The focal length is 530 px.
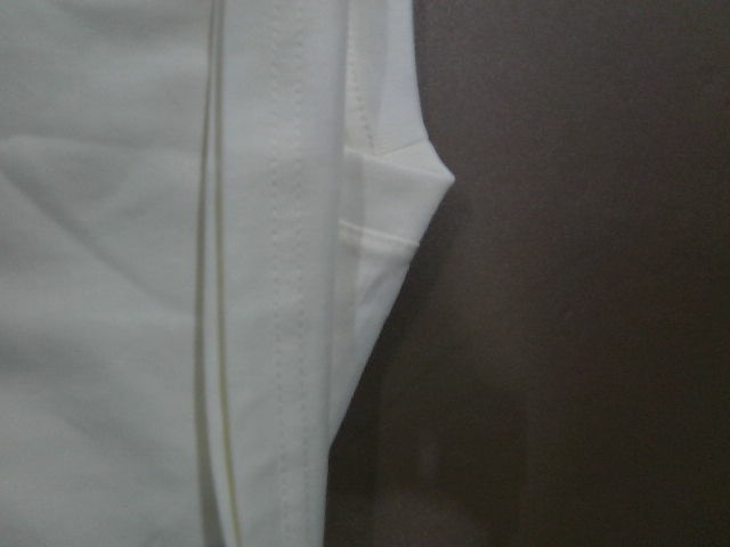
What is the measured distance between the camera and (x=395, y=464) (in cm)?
15.5

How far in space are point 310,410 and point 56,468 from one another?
66 millimetres

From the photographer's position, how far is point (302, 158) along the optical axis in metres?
0.146

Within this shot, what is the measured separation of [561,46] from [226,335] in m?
0.135

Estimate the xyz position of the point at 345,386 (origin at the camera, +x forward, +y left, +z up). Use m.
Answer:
(0.149, 0.006, -0.033)

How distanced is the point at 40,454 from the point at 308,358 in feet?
0.234

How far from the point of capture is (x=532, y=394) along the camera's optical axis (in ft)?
0.537

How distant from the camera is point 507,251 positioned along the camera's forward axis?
0.533 ft

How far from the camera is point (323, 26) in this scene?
0.147 metres

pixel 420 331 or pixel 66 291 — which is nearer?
pixel 66 291

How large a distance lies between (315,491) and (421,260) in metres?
0.071

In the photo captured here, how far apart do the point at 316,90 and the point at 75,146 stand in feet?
0.212

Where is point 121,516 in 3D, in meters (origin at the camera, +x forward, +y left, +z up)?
(0.137, 0.064, -0.064)

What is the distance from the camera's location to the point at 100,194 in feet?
0.449

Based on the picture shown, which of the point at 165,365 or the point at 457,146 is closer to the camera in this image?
the point at 165,365

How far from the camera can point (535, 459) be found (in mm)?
164

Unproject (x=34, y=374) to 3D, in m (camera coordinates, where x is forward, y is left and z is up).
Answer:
(0.133, 0.084, -0.026)

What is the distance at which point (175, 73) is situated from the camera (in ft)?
0.461

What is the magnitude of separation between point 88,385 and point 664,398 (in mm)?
174

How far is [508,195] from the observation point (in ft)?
0.534

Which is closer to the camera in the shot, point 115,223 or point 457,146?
point 115,223
